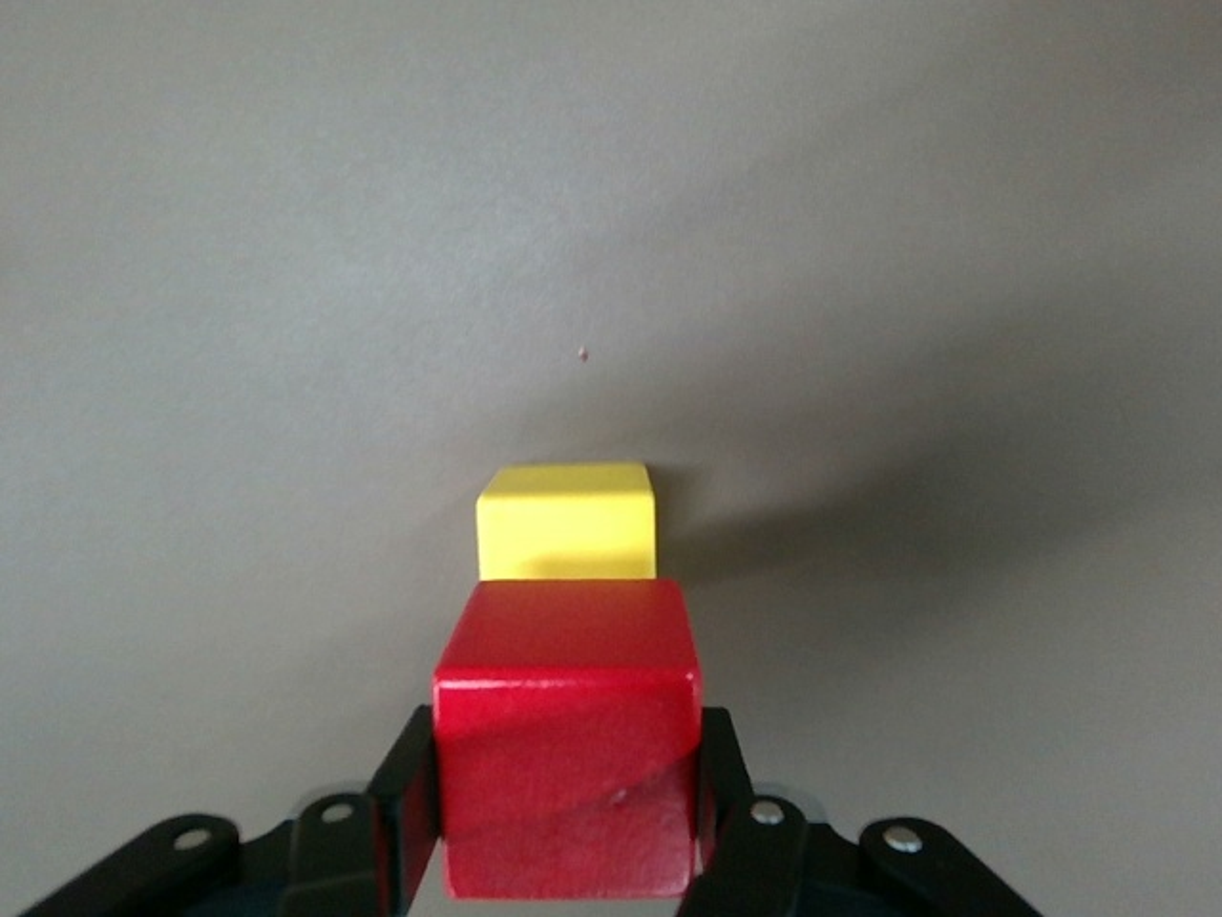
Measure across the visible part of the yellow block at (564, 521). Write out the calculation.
Real size: about 4.7 cm
Edge pixels: (476, 521), (655, 521)
Apparent size = 655 - 476 = 179 px
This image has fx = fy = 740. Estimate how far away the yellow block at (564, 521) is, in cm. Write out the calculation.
Distance from the camera = focal length * real size / apparent size = 740 * 4.7 / 179 = 19.4 cm
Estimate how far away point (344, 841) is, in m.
0.106
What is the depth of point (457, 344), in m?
0.232
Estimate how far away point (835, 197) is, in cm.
22.3
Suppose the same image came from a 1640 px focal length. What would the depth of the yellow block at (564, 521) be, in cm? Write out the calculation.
Distance from the camera = focal length * real size / apparent size = 1640 * 4.7 / 179 = 43.1 cm
